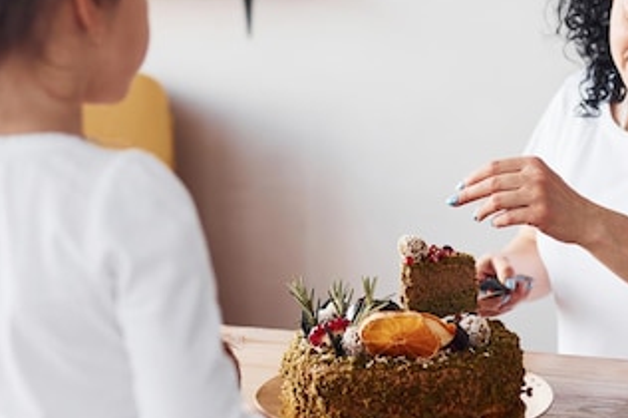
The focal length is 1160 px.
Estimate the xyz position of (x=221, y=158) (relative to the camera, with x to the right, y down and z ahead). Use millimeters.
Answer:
(-300, -166, 3822)

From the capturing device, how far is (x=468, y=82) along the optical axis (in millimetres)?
3365

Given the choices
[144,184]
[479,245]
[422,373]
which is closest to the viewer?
[144,184]

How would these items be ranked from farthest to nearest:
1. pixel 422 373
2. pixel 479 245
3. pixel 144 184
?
pixel 479 245
pixel 422 373
pixel 144 184

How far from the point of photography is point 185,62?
3.85 m

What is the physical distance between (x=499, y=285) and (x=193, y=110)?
7.13 feet

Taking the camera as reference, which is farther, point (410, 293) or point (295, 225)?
point (295, 225)

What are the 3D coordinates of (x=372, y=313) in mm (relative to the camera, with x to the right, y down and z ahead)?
(75, 133, 1492)

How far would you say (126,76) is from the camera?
3.53 ft

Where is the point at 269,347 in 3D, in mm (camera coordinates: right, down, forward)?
(-72, 225, 1912)

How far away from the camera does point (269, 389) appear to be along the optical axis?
163 centimetres

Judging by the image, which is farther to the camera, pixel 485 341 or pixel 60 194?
pixel 485 341

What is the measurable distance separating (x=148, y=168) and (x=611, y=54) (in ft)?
4.30

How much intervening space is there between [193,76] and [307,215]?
60cm

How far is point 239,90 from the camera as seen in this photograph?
3.76 metres

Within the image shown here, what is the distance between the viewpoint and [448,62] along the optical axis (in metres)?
3.39

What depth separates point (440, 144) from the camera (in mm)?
3436

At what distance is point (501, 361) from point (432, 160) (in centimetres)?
203

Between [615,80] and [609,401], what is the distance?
0.75m

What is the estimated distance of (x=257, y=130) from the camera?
12.3 ft

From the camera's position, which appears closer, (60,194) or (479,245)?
(60,194)

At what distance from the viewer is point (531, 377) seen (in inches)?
65.3

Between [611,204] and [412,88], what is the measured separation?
1.50 m
